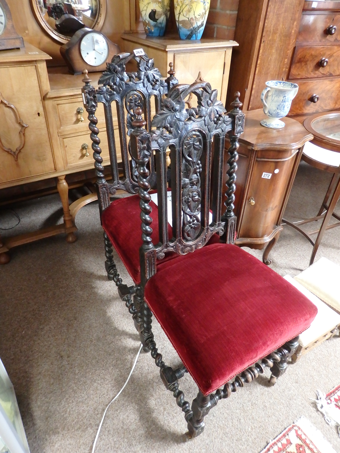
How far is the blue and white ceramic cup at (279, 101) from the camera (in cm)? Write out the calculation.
Edge pixels: (283, 81), (266, 127)
Actual size ≈ 22.7 cm
Size in pixels = √((283 − 266)² + (127 − 81)²) = 49 px
Focal length ≈ 310 px
Distance from the camera = focal length × actual size ÷ size in pixels = 310 × 22.7 ÷ 49 = 143.6 cm
